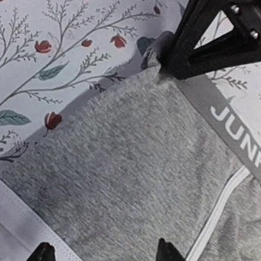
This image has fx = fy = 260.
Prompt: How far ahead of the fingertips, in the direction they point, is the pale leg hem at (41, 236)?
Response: 3.5 centimeters

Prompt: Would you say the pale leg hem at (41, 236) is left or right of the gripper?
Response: Left

